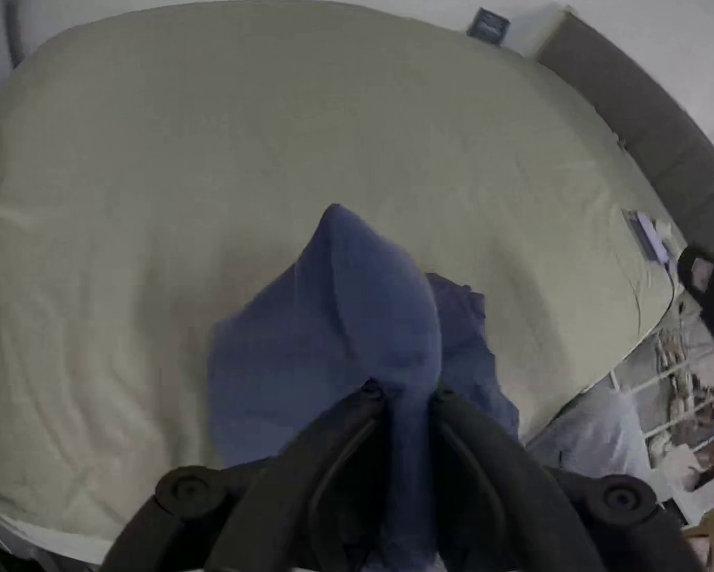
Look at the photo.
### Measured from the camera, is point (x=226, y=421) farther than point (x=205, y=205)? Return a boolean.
False

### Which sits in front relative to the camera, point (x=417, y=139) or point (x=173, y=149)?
point (x=173, y=149)

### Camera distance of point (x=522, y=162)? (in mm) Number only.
432

